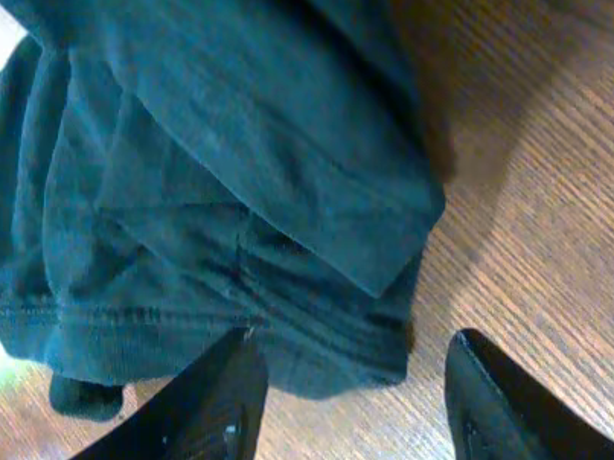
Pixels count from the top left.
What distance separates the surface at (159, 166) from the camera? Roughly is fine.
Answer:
0.16 m
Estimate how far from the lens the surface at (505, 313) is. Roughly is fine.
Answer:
0.14 m
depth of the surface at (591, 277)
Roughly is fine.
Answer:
0.13 m
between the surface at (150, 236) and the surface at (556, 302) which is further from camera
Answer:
the surface at (150, 236)
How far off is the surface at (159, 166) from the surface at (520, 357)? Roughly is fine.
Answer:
0.12 m
